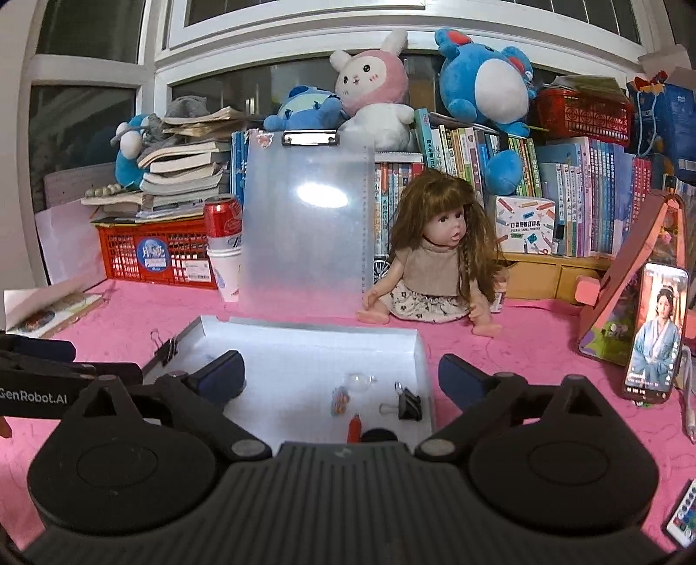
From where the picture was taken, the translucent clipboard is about five hundred twenty-eight millimetres away.
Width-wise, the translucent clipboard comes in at two hundred eighteen millimetres.
